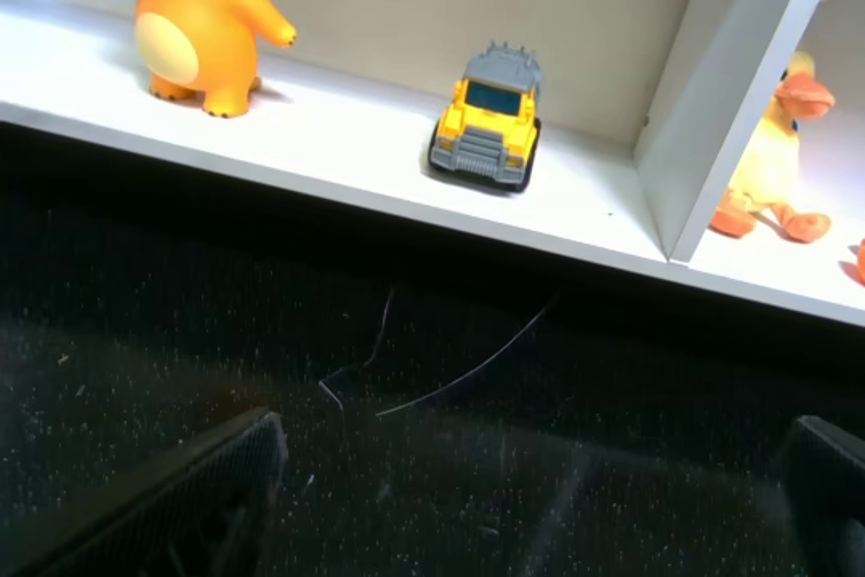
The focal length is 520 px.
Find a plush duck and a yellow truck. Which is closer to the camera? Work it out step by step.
Plush duck: at (769, 161), depth ≈ 34.2 cm
Yellow truck: at (489, 125), depth ≈ 29.3 cm
Depths: 29.3 < 34.2
Closer to the camera: yellow truck
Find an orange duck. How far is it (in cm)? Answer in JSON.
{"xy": [201, 48], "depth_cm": 29.4}
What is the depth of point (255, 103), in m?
0.351
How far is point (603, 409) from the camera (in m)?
0.325
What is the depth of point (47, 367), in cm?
26.1
